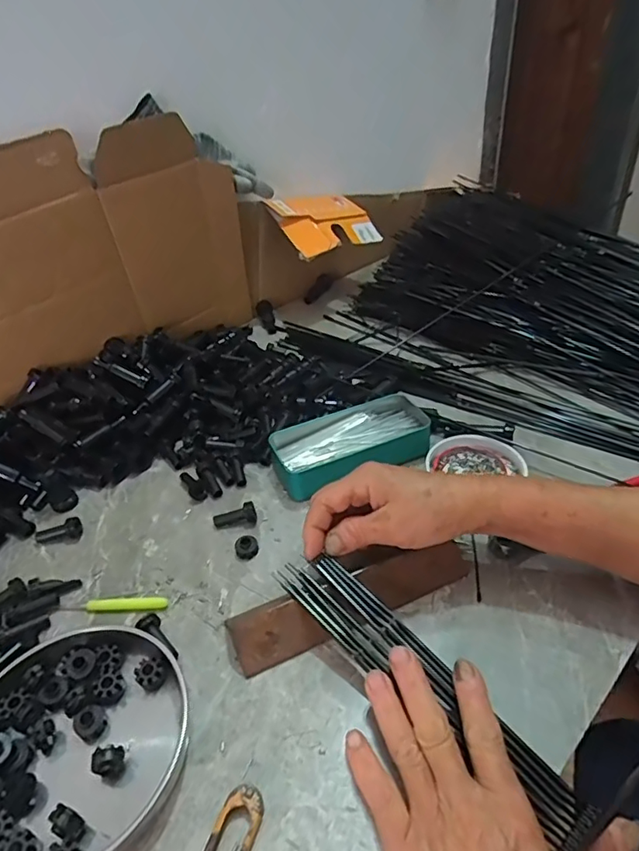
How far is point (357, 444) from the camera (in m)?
0.498
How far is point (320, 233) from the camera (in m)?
0.747
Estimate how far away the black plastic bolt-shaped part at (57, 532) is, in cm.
46.8
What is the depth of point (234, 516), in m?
0.460
